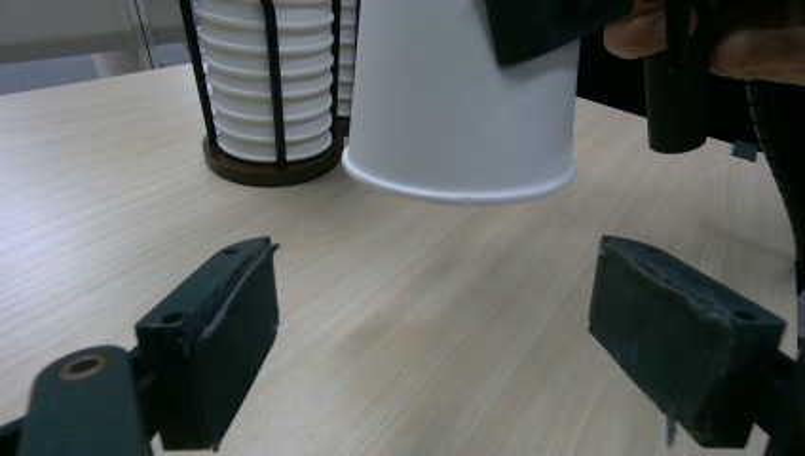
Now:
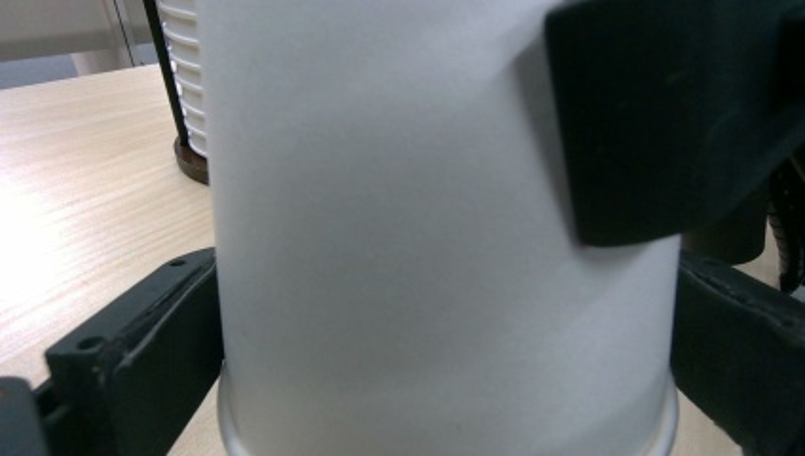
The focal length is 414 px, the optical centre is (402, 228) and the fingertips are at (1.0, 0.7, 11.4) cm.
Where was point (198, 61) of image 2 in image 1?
[229, 63]
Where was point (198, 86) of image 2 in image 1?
[229, 87]
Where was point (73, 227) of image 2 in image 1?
[110, 220]
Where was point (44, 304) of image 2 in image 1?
[87, 292]
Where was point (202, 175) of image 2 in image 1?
[230, 173]
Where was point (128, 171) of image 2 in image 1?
[158, 168]
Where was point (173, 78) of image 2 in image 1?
[205, 80]
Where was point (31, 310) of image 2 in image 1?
[75, 297]
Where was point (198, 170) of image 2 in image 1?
[226, 168]
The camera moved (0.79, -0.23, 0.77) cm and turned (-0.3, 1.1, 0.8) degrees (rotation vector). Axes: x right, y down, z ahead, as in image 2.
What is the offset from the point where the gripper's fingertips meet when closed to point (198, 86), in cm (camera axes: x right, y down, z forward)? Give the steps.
In image 1: (229, 87)
Lens distortion: small
With the camera's turn undone = (229, 87) rotated by (0.3, -1.1, -0.8) degrees = (217, 86)
Parallax in x = 217 - 198 = 19 px
Pixels from centre = 217 - 402 = -185 px
Depth = (focal length * move right - pixels from centre * move ahead) / parallax = (414 * 0.79 - (-185) * 0.77) / 19 = (327.06 - (-142.45)) / 19 = 469.51 / 19 = 24.7 cm
Right of the camera = (x - centre x) * depth / focal length = (198 - 402) * 24.7 / 414 = -12.2 cm
Down from the camera = (y - centre y) * depth / focal length = (86 - 228) * 24.7 / 414 = -8.5 cm
From the fingertips = (right, down, depth) - fingertips = (-12.2, -8.5, 24.7) - (1.0, 0.7, 11.4) = (-13.2, -9.2, 13.3) cm
Between the fingers? no
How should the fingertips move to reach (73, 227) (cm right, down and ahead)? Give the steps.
In image 1: (110, 220)
Lens distortion: small
With the camera's turn undone = (110, 220) rotated by (0.3, -1.1, -0.8) degrees = (98, 222)
Parallax in x = 98 - 73 = 25 px
Pixels from centre = 98 - 402 = -304 px
Depth = (focal length * move right - pixels from centre * move ahead) / parallax = (414 * 0.79 - (-304) * 0.77) / 25 = (327.06 - (-234.08)) / 25 = 561.14 / 25 = 22.4 cm
Right of the camera: about -18.0 cm
Down from the camera: about -0.1 cm
From the fingertips = (right, down, depth) - fingertips = (-18.0, -0.1, 22.4) - (1.0, 0.7, 11.4) = (-19.0, -0.8, 11.0) cm
Between the fingers? no
